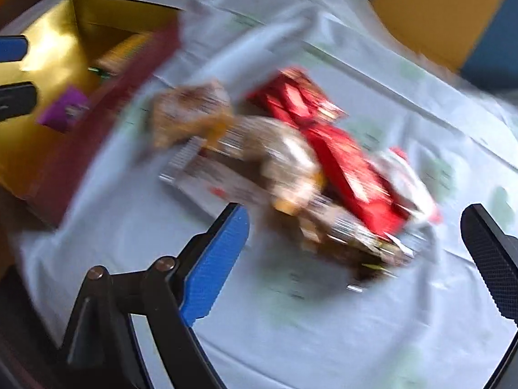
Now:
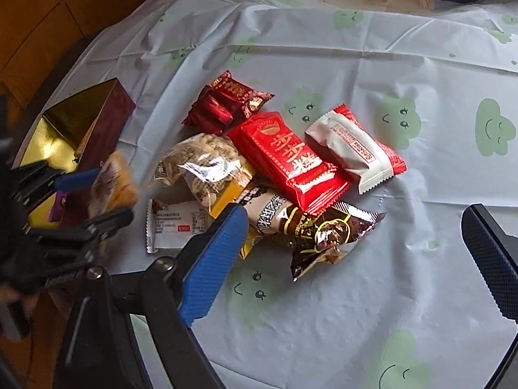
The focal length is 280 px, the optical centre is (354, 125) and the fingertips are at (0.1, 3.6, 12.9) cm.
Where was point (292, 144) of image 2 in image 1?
[363, 169]
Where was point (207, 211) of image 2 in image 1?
[272, 200]
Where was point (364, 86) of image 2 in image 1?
[417, 138]
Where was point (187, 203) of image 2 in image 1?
[239, 176]
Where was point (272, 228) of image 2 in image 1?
[344, 238]
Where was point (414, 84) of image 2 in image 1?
[455, 154]
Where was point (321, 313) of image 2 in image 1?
[350, 322]
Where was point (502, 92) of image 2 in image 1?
[511, 185]
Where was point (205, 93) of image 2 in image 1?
[280, 79]
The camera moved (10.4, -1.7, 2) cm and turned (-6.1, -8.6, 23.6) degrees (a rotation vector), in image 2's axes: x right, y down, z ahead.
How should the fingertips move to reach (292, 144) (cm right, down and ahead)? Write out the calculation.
Same point in image 1: (363, 169)
Lens distortion: small
Without the rotation = (363, 169) rotated by (6.1, 8.6, -23.6) degrees = (415, 124)
Parallax in x = 415 - 292 = 123 px
Pixels from centre = 415 - 354 = 61 px
Depth = (focal length * move right - pixels from centre * move ahead) / parallax = (280 * 10.4 - 61 * 2) / 123 = (2912 - 122) / 123 = 2790 / 123 = 22.7 cm
Right of the camera = (x - centre x) * depth / focal length = (292 - 354) * 22.7 / 280 = -5.0 cm
Down from the camera = (y - centre y) * depth / focal length = (144 - 125) * 22.7 / 280 = 1.5 cm
Offset = (right, down, depth) - fingertips = (-5.0, 1.5, 22.7) - (0.1, 3.6, 12.9) = (-5.1, -2.1, 9.8) cm
If I closed now, would that point be between the fingertips? no
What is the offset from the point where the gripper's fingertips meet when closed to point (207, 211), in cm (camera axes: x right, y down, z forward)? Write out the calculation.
Same point in image 1: (272, 200)
Lens distortion: too large to triangulate
Depth by eye ~ 18.2 cm
Right of the camera ~ -11.0 cm
Down from the camera ~ 6.4 cm
Offset = (right, down, depth) - fingertips = (-11.0, 6.4, 18.2) - (0.1, 3.6, 12.9) = (-11.1, 2.8, 5.3) cm
If I closed now, would that point be between the fingertips? no
